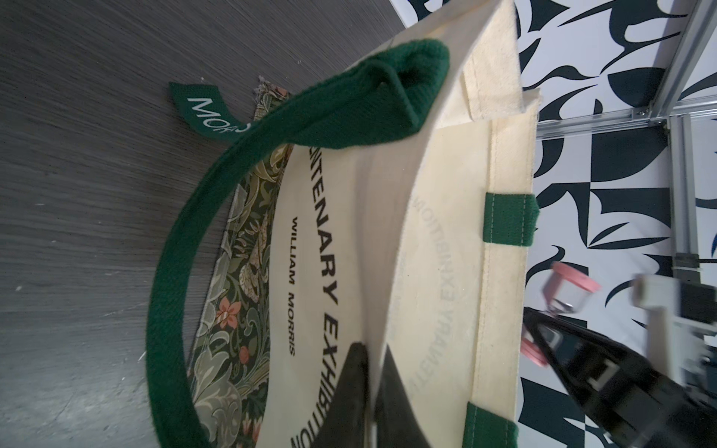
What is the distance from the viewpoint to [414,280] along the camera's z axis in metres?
0.238

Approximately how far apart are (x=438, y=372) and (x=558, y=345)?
0.137 m

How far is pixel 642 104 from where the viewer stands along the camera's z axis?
1.966ft

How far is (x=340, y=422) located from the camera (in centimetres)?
6.1

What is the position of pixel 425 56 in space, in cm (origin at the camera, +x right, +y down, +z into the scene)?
(1.9, -4.5, 7.4)

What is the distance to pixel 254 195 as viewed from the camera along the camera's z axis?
24.5 centimetres

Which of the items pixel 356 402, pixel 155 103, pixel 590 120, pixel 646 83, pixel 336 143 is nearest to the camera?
pixel 356 402

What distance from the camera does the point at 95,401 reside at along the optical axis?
17.2 centimetres

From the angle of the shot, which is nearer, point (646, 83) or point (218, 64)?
point (218, 64)

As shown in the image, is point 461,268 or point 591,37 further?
point 591,37

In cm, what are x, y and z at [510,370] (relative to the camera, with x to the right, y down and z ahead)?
(12.4, 11.9, 21.0)

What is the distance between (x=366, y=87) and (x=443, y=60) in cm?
2.4

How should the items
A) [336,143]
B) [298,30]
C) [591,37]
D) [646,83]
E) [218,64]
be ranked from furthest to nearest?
[646,83], [591,37], [298,30], [218,64], [336,143]

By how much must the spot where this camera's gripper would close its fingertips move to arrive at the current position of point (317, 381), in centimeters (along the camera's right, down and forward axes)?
(-1.9, 1.2, 0.8)

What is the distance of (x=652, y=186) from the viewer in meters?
0.587

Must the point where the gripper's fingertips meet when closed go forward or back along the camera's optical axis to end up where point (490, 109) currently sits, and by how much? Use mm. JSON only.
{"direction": "forward", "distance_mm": 76}

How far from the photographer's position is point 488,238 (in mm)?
221

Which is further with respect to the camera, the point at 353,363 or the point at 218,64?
the point at 218,64

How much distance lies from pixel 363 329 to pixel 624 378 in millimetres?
279

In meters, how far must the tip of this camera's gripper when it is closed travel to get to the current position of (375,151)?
0.073

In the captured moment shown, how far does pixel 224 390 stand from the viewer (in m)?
0.227

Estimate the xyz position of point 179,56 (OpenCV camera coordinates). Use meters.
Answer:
(-0.147, -0.122, 0.201)

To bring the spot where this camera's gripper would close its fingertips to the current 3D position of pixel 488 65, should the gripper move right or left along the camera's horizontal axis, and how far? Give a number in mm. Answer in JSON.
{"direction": "right", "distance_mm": 71}

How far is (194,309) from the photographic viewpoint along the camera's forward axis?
215mm

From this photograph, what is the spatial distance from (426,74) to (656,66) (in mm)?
775

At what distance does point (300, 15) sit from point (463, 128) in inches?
9.06

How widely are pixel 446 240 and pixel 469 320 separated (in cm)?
7.0
